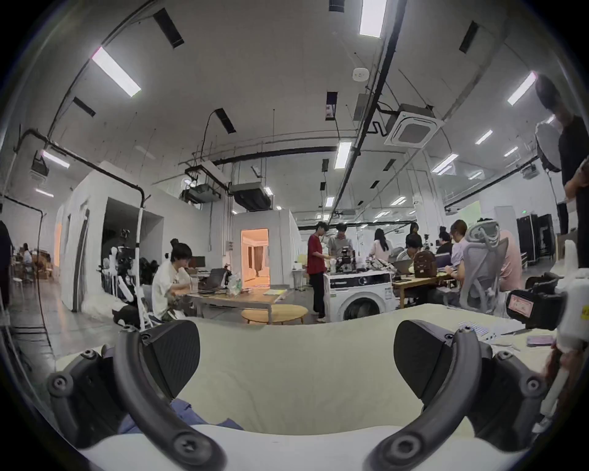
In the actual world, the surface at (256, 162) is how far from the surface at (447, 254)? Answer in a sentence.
The vector from the surface at (256, 162) to the surface at (447, 254) has a length of 6.99 metres.
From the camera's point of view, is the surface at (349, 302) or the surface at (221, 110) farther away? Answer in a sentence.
Given the surface at (221, 110) and the surface at (349, 302), the farther one from the lens is the surface at (221, 110).
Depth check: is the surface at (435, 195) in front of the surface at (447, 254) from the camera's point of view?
No.
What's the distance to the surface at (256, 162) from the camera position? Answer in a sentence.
The scene depth at the surface at (256, 162) is 6.72 metres.
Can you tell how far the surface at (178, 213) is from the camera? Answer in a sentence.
In this image, the depth of the surface at (178, 213) is roughly 4.67 metres.
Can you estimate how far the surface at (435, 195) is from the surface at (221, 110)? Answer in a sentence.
The distance from the surface at (221, 110) to the surface at (435, 195) is 8.01 metres.
